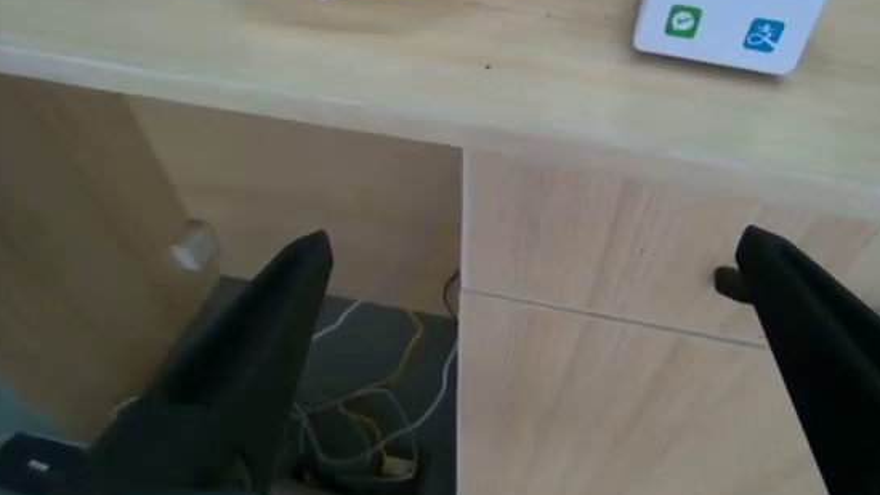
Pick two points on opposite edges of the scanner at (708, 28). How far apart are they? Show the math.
Physical size ≈ 9.8 cm
Opposite edges: (635, 28), (813, 28)
Size in the image = 813 − 635 = 178 px
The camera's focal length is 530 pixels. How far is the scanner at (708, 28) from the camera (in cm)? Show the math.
Depth = focal length × physical size ÷ size in the image = 530 × 9.8 ÷ 178 = 29.2 cm
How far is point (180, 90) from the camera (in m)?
0.292
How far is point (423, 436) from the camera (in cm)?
113.7
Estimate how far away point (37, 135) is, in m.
0.813
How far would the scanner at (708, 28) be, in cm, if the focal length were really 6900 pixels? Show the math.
Depth = focal length × physical size ÷ size in the image = 6900 × 9.8 ÷ 178 = 379.9 cm
